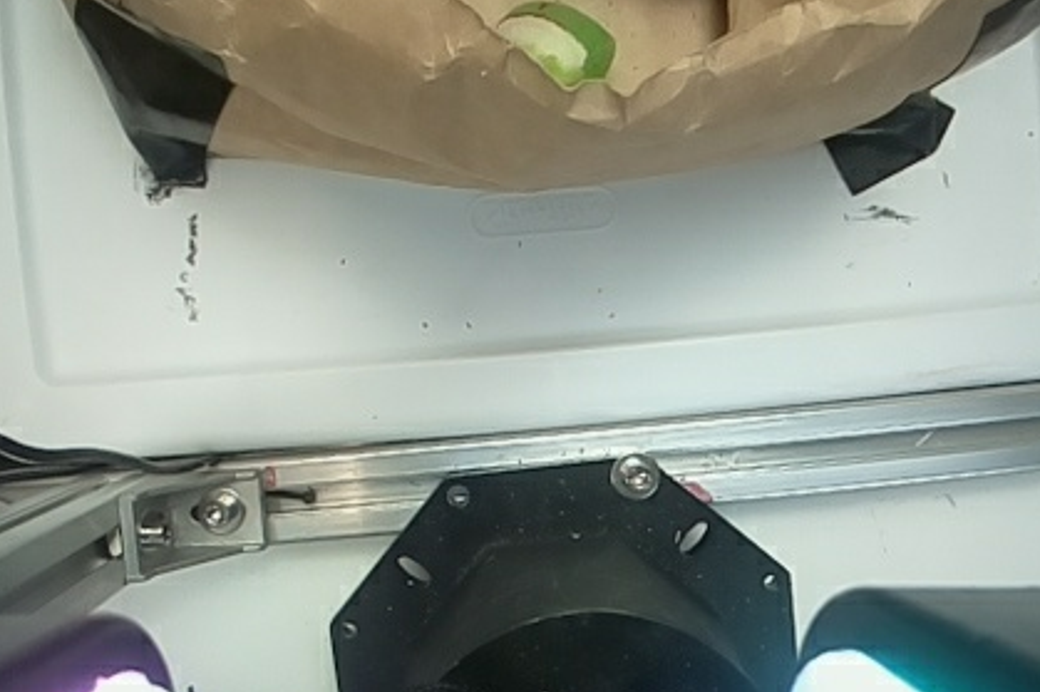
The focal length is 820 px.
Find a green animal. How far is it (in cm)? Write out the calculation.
Location: (562, 43)
Edges: (525, 6), (604, 77)
Span in pixels = √((604 − 525)² + (77 − 6)²) = 106 px
Real span ≈ 3.5 cm
Distance = focal length × real span ÷ span in pixels = 820 × 3.5 ÷ 106 = 27.1 cm
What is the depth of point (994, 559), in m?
0.275
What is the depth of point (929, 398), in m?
0.276
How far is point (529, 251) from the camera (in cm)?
27.8
